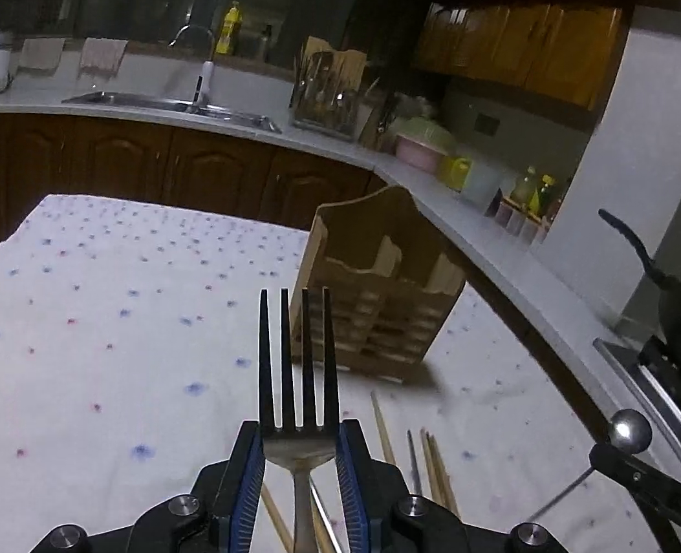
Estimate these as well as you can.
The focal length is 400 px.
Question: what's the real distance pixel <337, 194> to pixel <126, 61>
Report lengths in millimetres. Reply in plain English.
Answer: Pixel <337, 194> and pixel <126, 61> are 1151mm apart.

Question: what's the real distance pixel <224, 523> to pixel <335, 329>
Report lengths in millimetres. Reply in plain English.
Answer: Pixel <224, 523> and pixel <335, 329> are 312mm apart.

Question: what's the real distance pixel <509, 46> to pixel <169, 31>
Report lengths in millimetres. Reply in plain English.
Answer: Pixel <509, 46> and pixel <169, 31> are 1483mm apart.

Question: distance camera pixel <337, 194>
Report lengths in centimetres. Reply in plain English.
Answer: From the viewpoint of this photo, pixel <337, 194> is 145.0cm away.

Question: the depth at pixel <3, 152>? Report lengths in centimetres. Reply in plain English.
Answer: The range from the camera to pixel <3, 152> is 98.3cm.

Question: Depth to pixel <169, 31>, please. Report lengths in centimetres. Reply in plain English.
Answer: The distance from the camera to pixel <169, 31> is 153.5cm.

